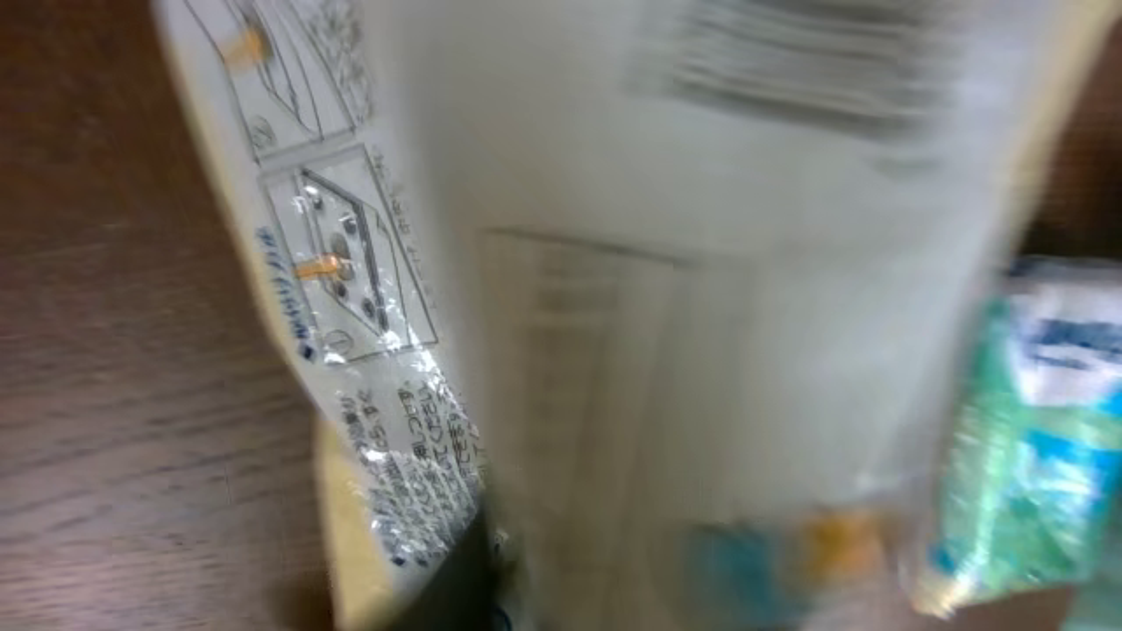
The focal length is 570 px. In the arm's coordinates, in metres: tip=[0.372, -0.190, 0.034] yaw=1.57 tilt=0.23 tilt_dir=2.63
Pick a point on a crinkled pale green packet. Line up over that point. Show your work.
Crinkled pale green packet: at (1035, 453)
Where the gripper would land: (543, 437)
Gap right in the image ~ 0.105 m
Gap up in the image ~ -0.001 m
Image right, in the arm's axes = (cos(yaw), sin(yaw)) = (cos(1.57), sin(1.57)) = (0.001, 1.000)
Image up, in the arm's axes = (-sin(yaw), cos(yaw)) = (-1.000, 0.001)
Move = gap right * image right + gap up * image up = 0.105 * (0.001, 1.000) + (-0.001) * (-1.000, 0.001) = (0.001, 0.105) m
New position = tip + move = (0.372, -0.190) + (0.001, 0.105) = (0.373, -0.085) m
Distance to move = sqrt(0.001**2 + 0.105**2) = 0.105 m
Lined up to begin with (within 0.02 m)? 0.105 >= 0.02, so no
